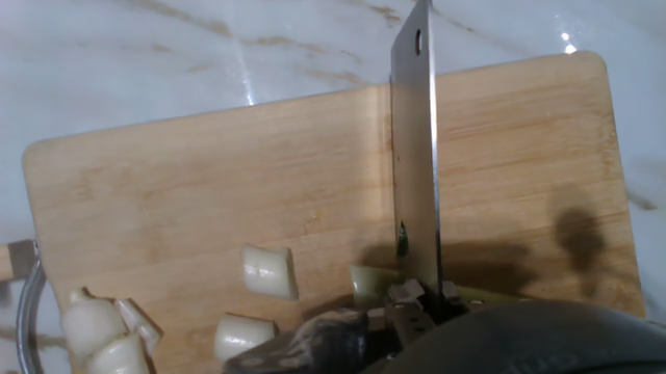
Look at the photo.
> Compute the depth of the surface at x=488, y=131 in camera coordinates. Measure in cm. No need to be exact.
I'd say 27cm.
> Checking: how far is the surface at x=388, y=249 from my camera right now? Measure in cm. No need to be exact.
I'd estimate 27cm.
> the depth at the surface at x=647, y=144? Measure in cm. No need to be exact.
It's roughly 30cm from the lens.
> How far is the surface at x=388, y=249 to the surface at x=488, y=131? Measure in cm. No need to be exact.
About 9cm.
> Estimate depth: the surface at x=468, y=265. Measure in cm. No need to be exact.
Maybe 27cm.
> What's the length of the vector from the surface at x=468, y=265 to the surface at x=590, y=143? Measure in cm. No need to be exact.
Around 10cm.
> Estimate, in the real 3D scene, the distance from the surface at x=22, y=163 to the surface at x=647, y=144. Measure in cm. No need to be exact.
It's about 37cm.
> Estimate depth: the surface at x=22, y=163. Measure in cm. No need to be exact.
26cm, roughly.
